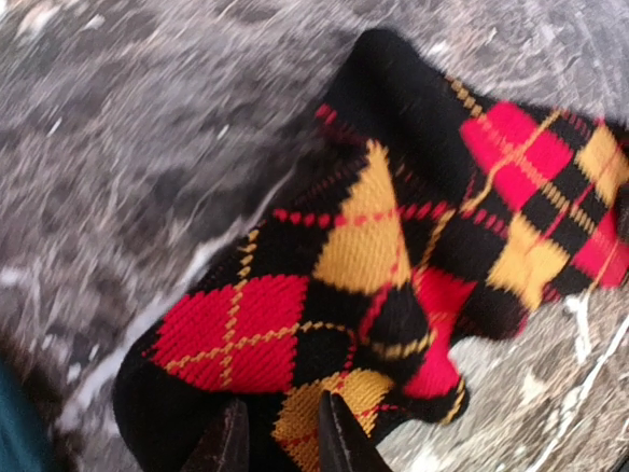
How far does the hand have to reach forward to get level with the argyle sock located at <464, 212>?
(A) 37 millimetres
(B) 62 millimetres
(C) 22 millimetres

(C) 22 millimetres

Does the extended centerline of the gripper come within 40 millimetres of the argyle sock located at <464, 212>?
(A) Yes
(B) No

(B) No

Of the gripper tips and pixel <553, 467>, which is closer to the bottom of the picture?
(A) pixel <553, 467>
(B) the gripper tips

(A) pixel <553, 467>

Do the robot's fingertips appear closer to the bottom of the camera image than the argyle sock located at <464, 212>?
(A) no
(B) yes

(B) yes

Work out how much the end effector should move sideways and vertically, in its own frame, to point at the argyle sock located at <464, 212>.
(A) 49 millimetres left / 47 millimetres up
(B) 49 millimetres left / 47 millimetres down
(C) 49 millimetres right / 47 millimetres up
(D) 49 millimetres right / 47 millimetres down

(C) 49 millimetres right / 47 millimetres up

